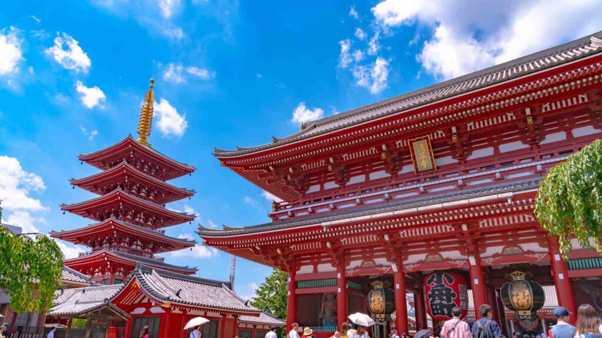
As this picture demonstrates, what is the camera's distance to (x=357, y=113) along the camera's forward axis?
2353 cm

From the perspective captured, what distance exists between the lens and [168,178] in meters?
44.0

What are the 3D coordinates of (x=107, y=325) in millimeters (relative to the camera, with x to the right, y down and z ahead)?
(-7512, 6075, 14805)

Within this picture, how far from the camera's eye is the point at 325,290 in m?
15.7

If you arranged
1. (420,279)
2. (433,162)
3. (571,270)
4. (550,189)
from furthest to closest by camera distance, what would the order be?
(420,279) → (433,162) → (571,270) → (550,189)

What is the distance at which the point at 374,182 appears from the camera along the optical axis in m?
16.3

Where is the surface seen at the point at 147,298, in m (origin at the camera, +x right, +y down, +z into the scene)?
(-6.95, 5.88, 17.33)

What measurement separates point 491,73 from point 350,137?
9130 millimetres

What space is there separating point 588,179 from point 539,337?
338 inches

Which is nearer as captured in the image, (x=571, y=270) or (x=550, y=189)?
(x=550, y=189)

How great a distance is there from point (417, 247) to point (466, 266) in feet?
6.03

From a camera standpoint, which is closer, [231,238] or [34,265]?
[34,265]

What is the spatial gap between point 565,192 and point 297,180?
11.7m

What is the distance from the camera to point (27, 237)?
499 inches

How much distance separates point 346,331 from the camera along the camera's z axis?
10.7 m

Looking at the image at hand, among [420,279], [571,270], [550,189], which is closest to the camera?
[550,189]

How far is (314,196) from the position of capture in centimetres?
1736

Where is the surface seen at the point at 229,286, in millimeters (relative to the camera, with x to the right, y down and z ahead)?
(-4604, 7560, 24609)

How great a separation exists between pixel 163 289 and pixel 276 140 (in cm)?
846

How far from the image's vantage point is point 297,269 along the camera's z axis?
16766 millimetres

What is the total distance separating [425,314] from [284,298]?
24569 millimetres

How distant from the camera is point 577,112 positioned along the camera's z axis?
43.3 feet
